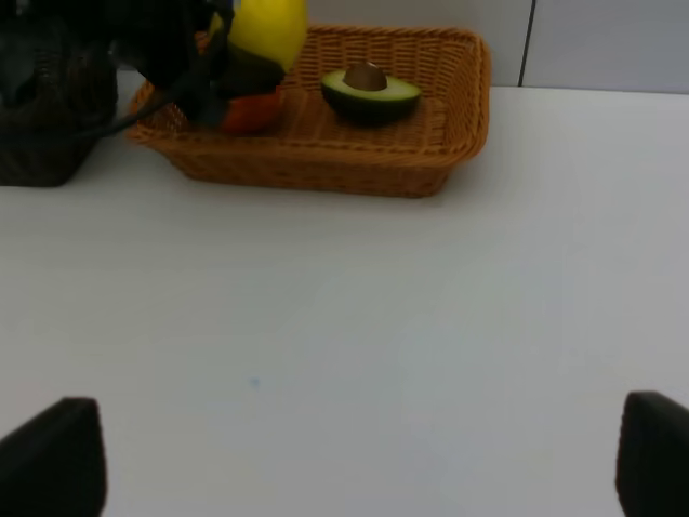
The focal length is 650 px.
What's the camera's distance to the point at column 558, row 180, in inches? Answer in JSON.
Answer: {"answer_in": 22.2}
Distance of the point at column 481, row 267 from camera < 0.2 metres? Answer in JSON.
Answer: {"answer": false}
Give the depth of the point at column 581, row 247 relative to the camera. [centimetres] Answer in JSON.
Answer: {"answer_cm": 50.6}
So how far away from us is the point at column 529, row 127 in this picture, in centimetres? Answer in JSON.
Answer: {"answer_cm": 61.8}
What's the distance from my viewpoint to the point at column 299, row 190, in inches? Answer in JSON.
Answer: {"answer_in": 22.4}
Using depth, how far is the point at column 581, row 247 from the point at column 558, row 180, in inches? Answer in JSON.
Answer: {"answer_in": 3.2}
